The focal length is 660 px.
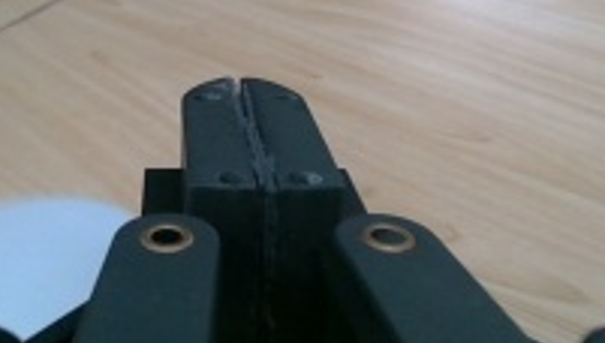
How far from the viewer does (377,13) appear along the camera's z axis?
43.2 cm

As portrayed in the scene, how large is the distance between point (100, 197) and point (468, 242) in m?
0.171

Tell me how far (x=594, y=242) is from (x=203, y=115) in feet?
0.763

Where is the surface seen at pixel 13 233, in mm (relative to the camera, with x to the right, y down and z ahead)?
(-140, 31, 304)

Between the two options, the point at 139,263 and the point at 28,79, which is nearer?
the point at 139,263

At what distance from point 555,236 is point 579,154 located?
0.055 metres

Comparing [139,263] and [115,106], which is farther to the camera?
[115,106]

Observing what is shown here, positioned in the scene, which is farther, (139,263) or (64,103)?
(64,103)

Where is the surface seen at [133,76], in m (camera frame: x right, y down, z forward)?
(-0.105, -0.059, 0.395)

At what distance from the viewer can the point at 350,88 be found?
0.375 m

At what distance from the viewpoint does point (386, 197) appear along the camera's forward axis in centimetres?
31.3

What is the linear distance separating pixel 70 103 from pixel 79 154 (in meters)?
0.049

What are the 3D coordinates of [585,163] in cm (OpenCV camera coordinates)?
(12.6, -0.5, 32.5)

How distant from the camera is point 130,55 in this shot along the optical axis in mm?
412

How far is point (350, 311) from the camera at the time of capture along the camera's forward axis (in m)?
0.071

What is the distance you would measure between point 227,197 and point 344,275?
0.018m

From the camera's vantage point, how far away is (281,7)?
1.457 feet

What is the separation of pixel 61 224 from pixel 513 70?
0.255 m

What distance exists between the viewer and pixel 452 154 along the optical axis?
0.333 m

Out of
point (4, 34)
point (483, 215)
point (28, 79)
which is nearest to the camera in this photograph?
point (483, 215)

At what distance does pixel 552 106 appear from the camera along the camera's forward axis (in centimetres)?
35.6

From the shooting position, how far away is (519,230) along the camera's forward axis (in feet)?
0.978

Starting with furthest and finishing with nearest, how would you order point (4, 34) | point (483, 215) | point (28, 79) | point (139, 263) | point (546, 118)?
point (4, 34) > point (28, 79) > point (546, 118) > point (483, 215) > point (139, 263)
